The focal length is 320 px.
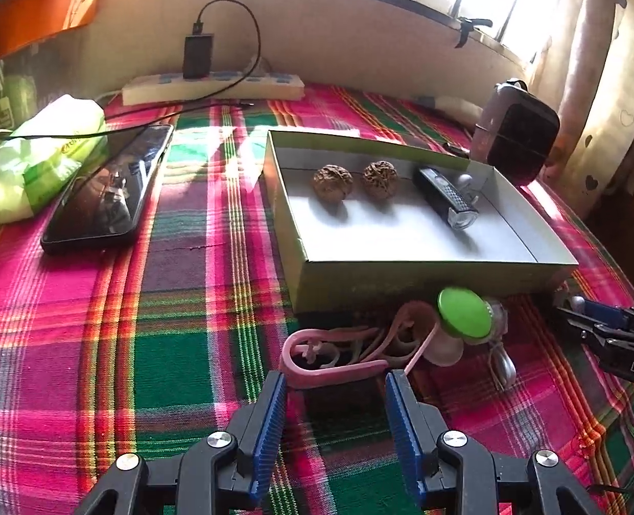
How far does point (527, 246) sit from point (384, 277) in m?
0.205

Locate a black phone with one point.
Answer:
[111, 192]

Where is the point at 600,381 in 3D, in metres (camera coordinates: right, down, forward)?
(0.227, 0.091, 0.160)

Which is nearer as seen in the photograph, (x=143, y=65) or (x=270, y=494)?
(x=270, y=494)

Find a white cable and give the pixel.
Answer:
[505, 366]

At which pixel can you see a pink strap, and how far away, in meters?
(331,368), 0.120 meters

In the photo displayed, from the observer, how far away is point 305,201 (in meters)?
0.224

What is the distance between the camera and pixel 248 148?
0.271 m

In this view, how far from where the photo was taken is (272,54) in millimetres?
460

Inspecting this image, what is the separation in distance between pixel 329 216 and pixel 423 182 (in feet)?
0.329

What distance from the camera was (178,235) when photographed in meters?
0.181

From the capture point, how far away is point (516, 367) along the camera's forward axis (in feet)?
0.519

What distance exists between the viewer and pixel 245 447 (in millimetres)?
70

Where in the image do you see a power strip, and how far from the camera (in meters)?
(213, 87), 0.364 meters

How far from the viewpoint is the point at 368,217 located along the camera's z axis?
22.6cm

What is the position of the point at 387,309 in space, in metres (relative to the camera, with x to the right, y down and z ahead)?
(0.039, 0.028, 0.168)

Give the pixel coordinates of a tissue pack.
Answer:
(40, 161)

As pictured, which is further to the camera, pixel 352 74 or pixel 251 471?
pixel 352 74

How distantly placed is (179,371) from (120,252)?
0.088m

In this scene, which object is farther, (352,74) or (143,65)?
(352,74)

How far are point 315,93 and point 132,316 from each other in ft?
1.464

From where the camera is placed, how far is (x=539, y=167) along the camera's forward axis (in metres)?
0.345
